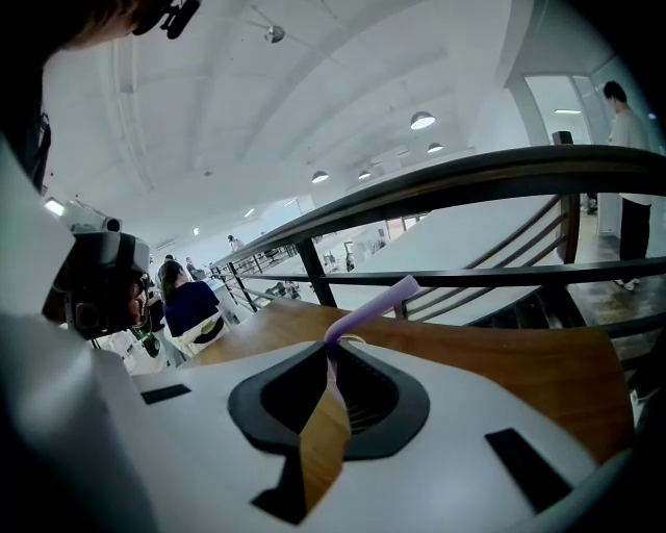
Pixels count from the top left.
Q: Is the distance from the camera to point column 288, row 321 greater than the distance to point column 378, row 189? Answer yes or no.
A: yes
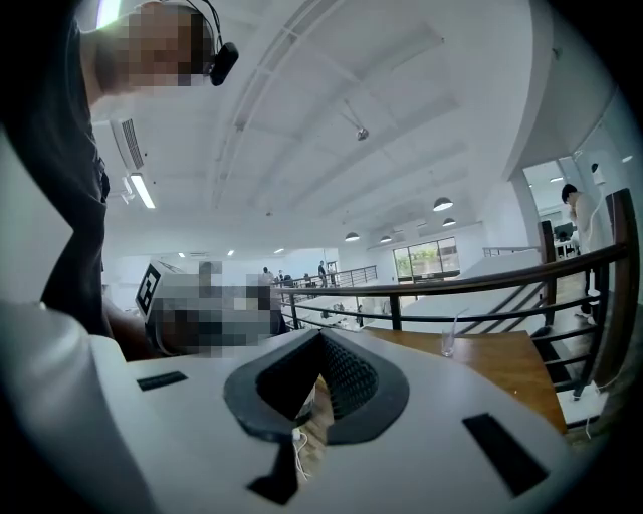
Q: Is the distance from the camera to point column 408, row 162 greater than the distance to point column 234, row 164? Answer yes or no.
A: yes
